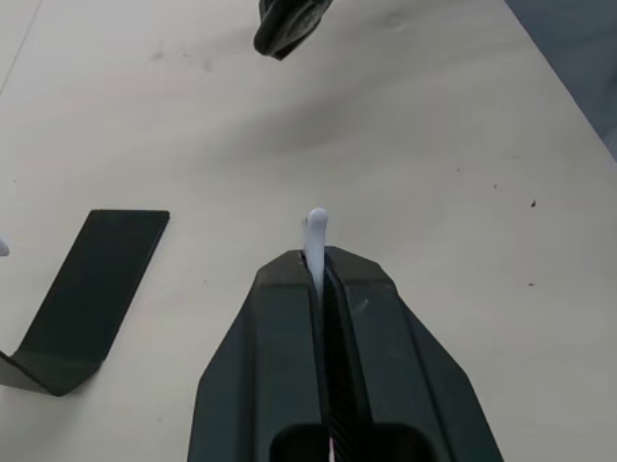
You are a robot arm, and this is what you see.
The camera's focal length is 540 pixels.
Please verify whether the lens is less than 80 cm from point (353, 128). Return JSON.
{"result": true}
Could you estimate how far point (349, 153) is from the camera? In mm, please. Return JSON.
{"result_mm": 300}
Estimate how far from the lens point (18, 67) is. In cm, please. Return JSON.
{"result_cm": 49.5}
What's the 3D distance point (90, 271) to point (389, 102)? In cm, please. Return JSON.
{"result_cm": 19.8}
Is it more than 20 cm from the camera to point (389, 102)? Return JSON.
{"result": true}
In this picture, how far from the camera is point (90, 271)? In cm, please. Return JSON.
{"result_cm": 29.0}
